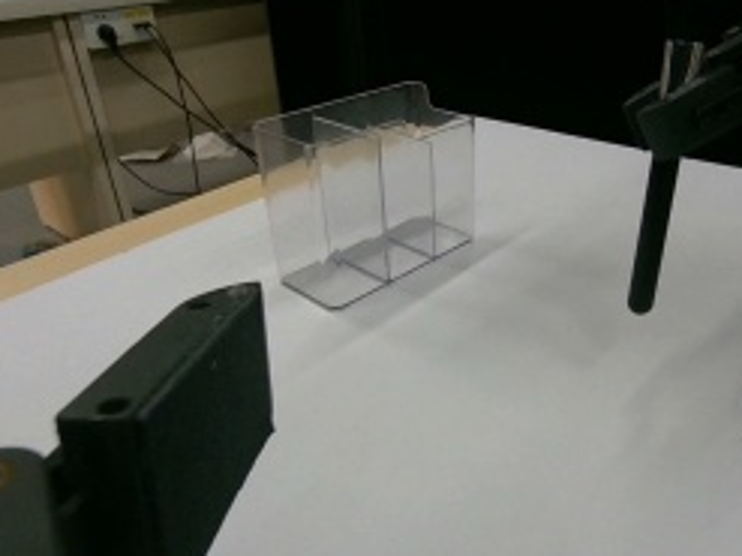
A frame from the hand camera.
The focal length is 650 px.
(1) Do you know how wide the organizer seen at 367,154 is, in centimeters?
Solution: Looks like 13.0 centimeters.
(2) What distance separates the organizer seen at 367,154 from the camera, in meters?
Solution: Somewhere near 0.356 meters.
